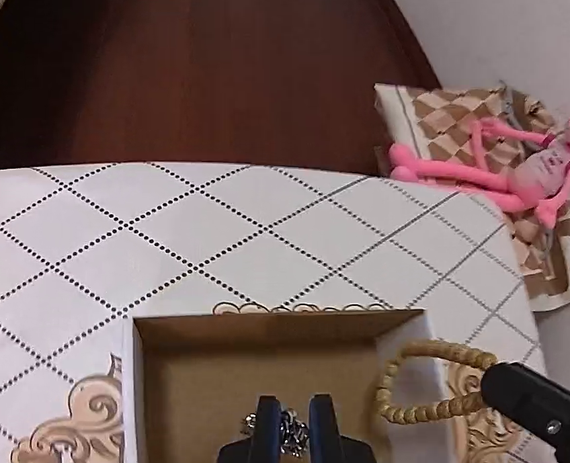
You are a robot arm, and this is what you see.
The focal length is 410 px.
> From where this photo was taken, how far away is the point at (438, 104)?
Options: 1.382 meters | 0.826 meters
0.826 meters
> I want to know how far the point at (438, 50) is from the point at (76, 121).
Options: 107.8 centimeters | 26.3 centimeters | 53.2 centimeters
107.8 centimeters
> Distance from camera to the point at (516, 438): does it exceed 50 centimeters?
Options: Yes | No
No
